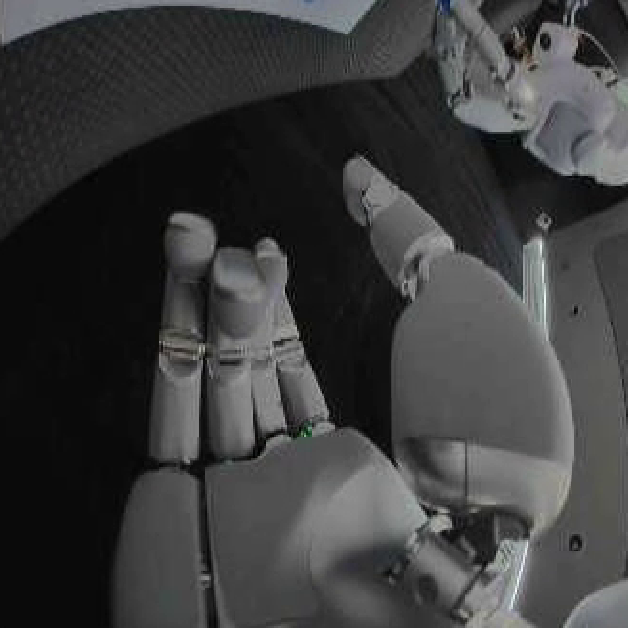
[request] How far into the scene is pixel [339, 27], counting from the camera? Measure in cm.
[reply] 25.9
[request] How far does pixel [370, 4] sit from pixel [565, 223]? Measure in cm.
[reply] 305.7
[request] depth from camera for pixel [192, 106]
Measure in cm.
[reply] 23.3
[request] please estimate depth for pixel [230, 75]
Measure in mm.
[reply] 232
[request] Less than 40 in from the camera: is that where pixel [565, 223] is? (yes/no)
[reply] no
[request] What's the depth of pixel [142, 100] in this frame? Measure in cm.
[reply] 17.3
